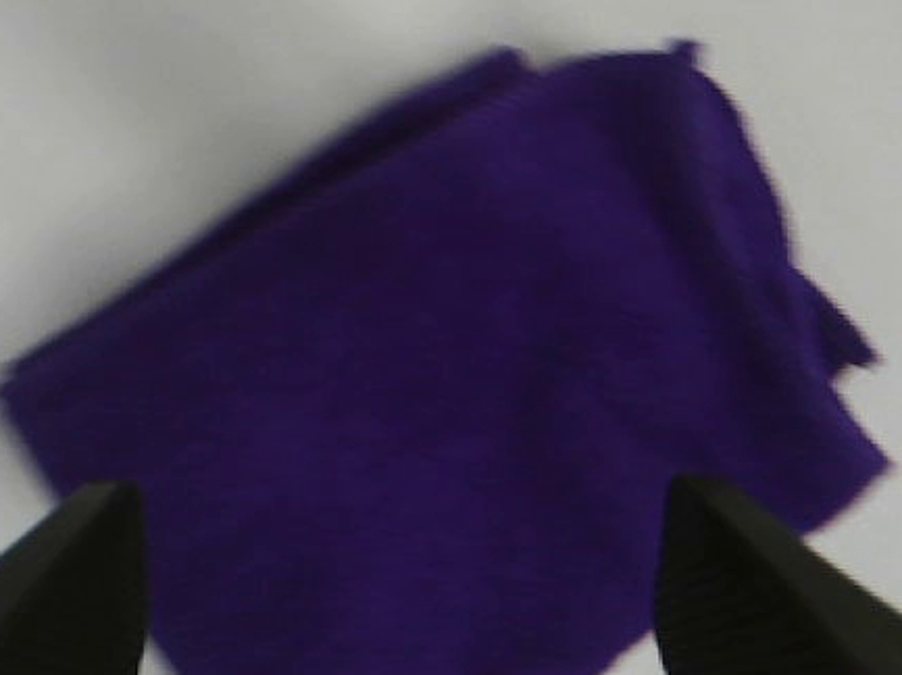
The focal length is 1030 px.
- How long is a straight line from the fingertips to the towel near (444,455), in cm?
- 12.2 cm.
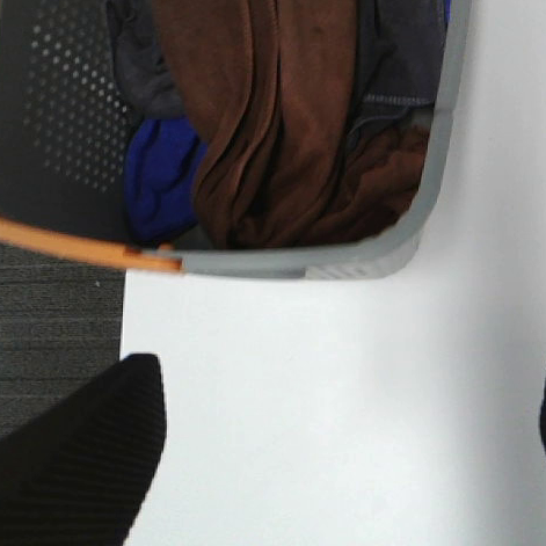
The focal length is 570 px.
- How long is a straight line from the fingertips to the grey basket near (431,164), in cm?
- 18.0 cm.
